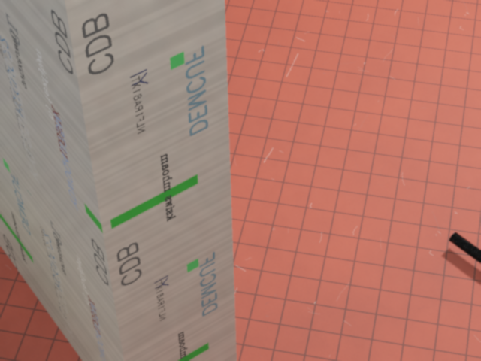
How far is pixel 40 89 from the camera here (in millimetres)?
407

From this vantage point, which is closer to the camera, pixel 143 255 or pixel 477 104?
pixel 143 255

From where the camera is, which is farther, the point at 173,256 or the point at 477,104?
the point at 477,104

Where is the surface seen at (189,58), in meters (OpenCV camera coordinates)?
(-0.017, -0.040, 0.390)

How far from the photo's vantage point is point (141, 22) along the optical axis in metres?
0.37

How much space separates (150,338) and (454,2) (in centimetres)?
33.6

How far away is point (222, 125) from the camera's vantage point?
16.69 inches

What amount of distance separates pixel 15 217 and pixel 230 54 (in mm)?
203

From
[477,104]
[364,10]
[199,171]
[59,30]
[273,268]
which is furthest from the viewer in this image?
[364,10]

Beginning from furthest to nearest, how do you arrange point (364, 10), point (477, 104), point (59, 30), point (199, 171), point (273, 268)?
point (364, 10) → point (477, 104) → point (273, 268) → point (199, 171) → point (59, 30)

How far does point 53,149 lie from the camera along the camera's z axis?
0.43 metres

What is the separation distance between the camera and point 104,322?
483 millimetres

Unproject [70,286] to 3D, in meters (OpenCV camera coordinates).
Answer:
(-0.072, 0.045, 0.508)

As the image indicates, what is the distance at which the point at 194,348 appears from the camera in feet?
1.68

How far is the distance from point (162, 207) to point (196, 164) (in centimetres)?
2.0

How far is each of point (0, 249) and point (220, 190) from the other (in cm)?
19.5

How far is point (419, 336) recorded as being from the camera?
56.6cm

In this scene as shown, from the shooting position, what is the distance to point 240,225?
0.61 m

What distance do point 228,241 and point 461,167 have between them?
0.20 m

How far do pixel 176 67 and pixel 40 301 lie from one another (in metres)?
0.23

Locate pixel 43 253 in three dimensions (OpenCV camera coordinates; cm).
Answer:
(-8.6, 3.2, 52.4)

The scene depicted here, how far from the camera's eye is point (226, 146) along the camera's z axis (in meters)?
0.43

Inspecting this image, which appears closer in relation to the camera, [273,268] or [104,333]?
[104,333]
